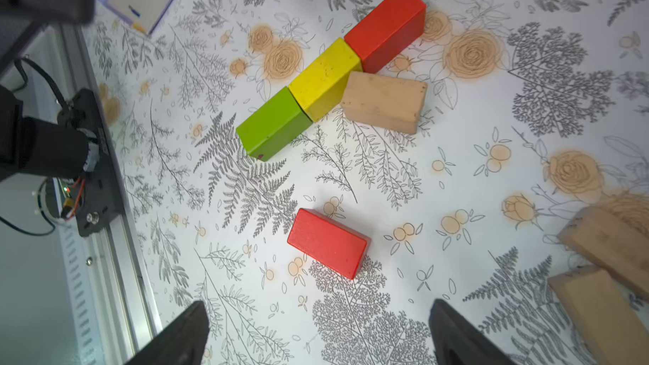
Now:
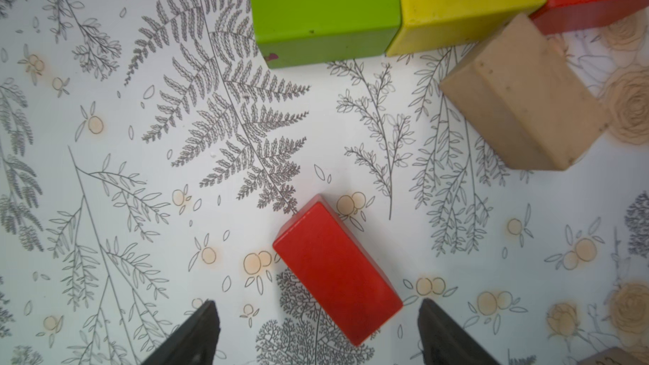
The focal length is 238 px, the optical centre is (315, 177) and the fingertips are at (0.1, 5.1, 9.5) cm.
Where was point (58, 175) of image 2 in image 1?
[193, 265]
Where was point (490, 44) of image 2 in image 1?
[345, 92]
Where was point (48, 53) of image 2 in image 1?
[178, 210]
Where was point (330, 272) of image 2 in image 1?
[323, 245]
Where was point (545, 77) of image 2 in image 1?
[378, 87]
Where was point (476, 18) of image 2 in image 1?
[334, 86]
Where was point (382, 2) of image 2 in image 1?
[290, 107]
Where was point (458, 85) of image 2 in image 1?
[350, 115]
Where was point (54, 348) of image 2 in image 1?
out of view
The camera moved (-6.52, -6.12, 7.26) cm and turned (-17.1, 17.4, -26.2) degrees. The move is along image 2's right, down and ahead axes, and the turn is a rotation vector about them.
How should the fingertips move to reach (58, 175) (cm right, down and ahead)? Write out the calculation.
Same point in image 1: (193, 265)
Lens distortion: small, but non-square pixels can throw off triangulation
Estimated depth: about 13.0 cm
Right of the camera = (x - centre x) * depth / focal length = (58 - 315) * 13.0 / 238 = -14.0 cm
Down from the camera = (y - centre y) * depth / focal length = (175 - 177) * 13.0 / 238 = -0.1 cm
From the fingertips = (right, down, depth) - fingertips = (-14.0, -0.1, 13.0) - (0.1, 5.1, 9.5) = (-14.1, -5.2, 3.5) cm
Is that point where the fingertips would close? no
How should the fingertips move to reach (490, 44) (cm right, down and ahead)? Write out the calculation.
Same point in image 1: (345, 92)
Lens distortion: small
With the camera's turn undone = (345, 92) rotated by (17.1, -17.4, 26.2) degrees = (331, 14)
Parallax in x = 331 - 490 = -159 px
Pixels from centre = 331 - 315 = 16 px
Depth = (focal length * move right - pixels from centre * move ahead) / parallax = (238 * (-6.52) - 16 * 7.26) / (-159) = (-1551.76 - 116.16) / (-159) = -1667.92 / (-159) = 10.5 cm
Right of the camera: about 7.7 cm
Down from the camera: about -5.5 cm
From the fingertips = (right, down, depth) - fingertips = (7.7, -5.5, 10.5) - (0.1, 5.1, 9.5) = (7.6, -10.6, 1.0) cm
Is that point where the fingertips would close? no
